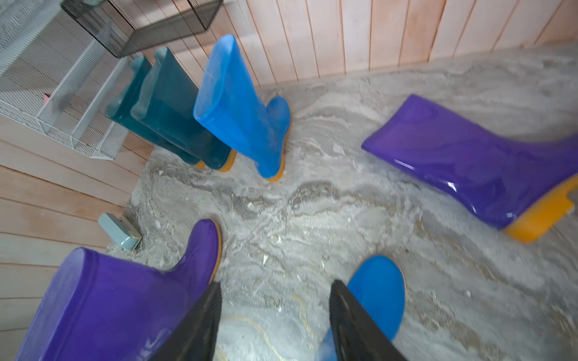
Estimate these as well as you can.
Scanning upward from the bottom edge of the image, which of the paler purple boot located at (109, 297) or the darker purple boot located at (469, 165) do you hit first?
The paler purple boot
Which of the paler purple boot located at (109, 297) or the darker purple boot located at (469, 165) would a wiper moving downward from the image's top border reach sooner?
The darker purple boot
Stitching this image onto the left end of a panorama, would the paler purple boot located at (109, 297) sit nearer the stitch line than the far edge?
No
